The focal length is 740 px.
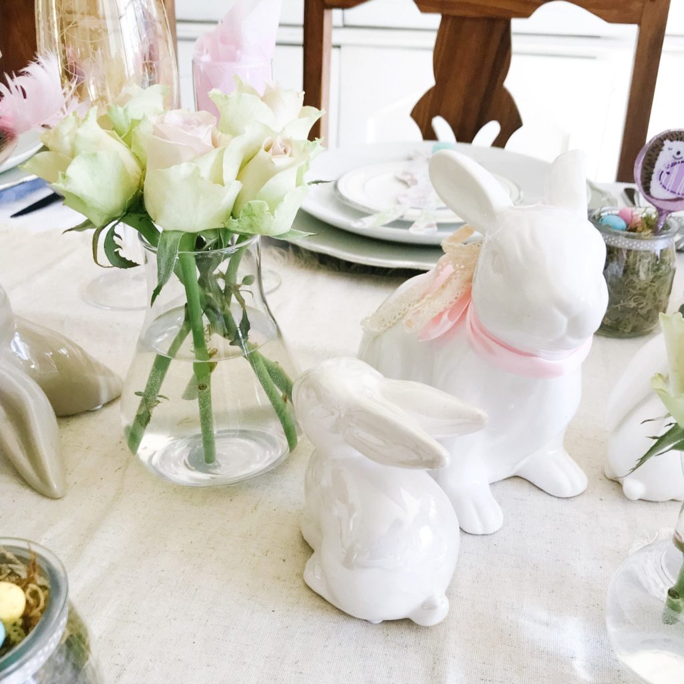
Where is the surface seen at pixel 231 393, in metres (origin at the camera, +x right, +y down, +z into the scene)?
(-0.08, 0.04, 0.52)

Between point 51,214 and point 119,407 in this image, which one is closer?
point 119,407

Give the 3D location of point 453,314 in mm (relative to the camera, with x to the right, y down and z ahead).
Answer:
(73, -18, 485)

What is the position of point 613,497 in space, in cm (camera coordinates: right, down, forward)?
(20, 11, 54)

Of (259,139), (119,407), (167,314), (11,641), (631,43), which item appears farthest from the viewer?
(631,43)

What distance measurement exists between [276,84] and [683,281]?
1.76 ft

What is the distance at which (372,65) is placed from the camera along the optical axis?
1.99 metres

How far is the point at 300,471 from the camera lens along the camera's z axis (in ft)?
1.86

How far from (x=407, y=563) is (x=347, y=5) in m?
0.96

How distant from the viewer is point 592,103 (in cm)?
195

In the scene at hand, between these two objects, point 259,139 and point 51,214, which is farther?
point 51,214

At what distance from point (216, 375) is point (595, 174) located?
179cm

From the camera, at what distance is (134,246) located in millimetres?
864

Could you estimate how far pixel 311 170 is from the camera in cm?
96

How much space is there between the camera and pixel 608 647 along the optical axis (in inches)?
16.9

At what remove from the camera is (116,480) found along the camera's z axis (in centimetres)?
56

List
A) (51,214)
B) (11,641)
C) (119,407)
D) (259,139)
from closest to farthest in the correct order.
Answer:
(11,641)
(259,139)
(119,407)
(51,214)

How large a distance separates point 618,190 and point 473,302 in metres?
0.60

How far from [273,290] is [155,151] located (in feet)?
1.37

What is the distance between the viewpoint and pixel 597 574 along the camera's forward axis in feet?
1.57

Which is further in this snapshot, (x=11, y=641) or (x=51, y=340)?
(x=51, y=340)

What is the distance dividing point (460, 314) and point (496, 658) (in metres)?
0.21

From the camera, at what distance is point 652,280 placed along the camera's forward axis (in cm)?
68
